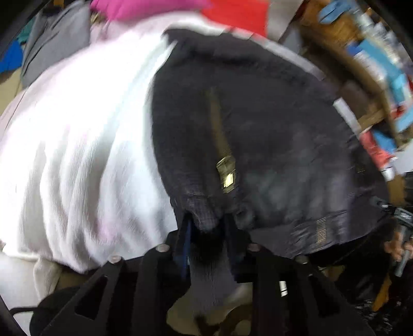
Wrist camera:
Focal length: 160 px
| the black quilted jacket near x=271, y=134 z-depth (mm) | 172 |
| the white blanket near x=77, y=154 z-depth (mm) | 125 |
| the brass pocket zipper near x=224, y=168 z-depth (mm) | 149 |
